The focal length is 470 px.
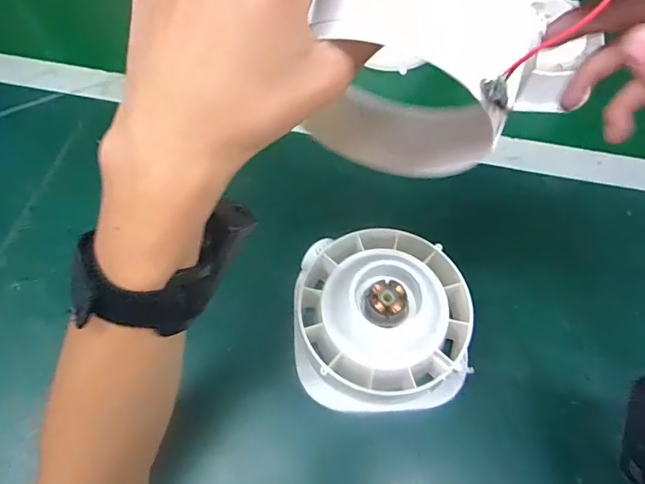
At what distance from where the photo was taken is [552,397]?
0.378 meters

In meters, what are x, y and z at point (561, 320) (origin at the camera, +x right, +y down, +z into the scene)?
(0.206, 0.068, 0.405)

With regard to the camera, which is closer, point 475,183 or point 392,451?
point 475,183

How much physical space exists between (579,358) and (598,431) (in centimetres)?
5.7

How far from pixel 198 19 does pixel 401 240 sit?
25.2cm

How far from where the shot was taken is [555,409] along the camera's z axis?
373 millimetres

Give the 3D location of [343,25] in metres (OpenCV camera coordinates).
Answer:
(0.008, -0.087, 0.190)

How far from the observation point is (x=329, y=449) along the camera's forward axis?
770 millimetres

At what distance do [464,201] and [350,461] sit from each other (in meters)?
0.504

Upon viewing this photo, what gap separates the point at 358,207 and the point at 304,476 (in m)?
0.488

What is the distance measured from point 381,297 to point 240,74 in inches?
8.23

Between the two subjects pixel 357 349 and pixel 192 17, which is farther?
pixel 357 349

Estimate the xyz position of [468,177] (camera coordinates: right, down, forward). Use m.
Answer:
(0.142, -0.062, 0.458)

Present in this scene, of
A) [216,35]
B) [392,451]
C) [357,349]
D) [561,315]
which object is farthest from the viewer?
[392,451]

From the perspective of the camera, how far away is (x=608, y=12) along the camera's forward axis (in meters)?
0.226

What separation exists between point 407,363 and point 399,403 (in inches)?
1.60

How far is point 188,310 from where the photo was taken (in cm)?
22.6

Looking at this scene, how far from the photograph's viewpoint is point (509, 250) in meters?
0.446

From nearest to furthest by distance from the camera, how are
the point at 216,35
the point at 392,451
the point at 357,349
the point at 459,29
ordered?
1. the point at 216,35
2. the point at 459,29
3. the point at 357,349
4. the point at 392,451

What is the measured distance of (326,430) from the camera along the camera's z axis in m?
0.785

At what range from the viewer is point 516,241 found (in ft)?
1.453

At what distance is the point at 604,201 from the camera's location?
45.3 centimetres

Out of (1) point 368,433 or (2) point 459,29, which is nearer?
(2) point 459,29
